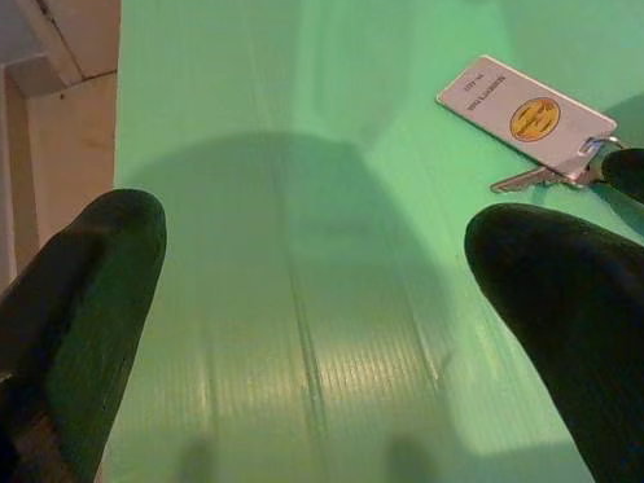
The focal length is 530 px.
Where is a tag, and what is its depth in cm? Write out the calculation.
Location: (531, 117)
Edge pixels: (457, 79), (596, 152)
Apparent span = sqrt((596 - 457)^2 + (152 - 79)^2) = 157 px
Real span: about 7.9 cm
Depth = focal length * real span / apparent span = 530 * 7.9 / 157 = 26.7 cm
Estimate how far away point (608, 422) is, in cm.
6.8
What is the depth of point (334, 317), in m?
0.219
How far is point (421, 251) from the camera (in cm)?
23.5
